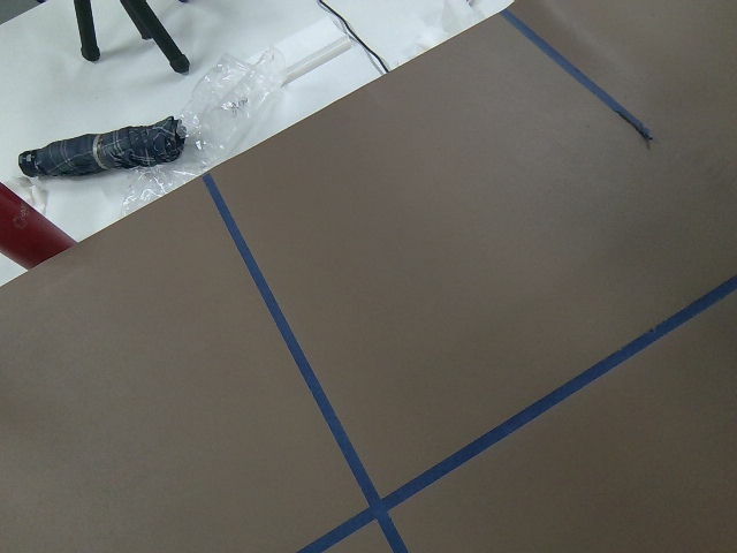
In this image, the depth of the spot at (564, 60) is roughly 58.8 centimeters.
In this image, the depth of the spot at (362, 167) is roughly 56.8 centimeters.
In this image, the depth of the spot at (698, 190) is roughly 49.2 centimeters.
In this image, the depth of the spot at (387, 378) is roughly 46.3 centimeters.
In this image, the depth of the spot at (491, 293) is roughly 48.1 centimeters.
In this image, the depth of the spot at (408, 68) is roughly 62.0 centimeters.
